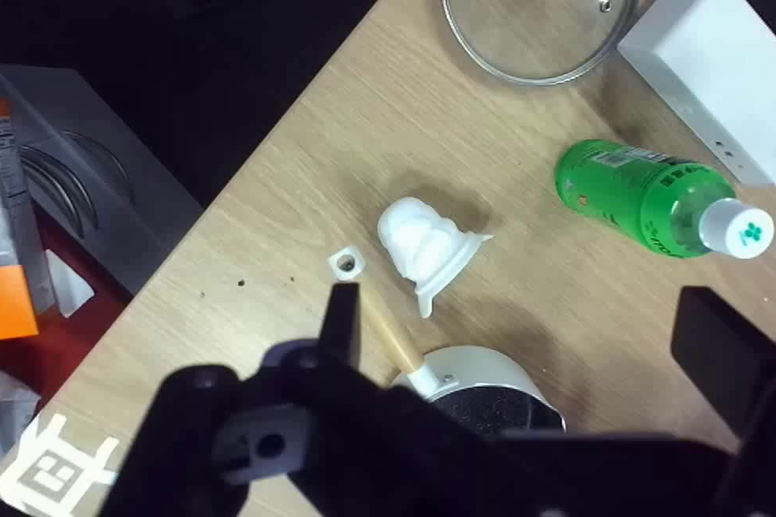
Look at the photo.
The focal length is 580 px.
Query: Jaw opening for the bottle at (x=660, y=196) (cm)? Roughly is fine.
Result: 6
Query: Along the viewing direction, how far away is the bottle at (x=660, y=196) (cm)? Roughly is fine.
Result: 38
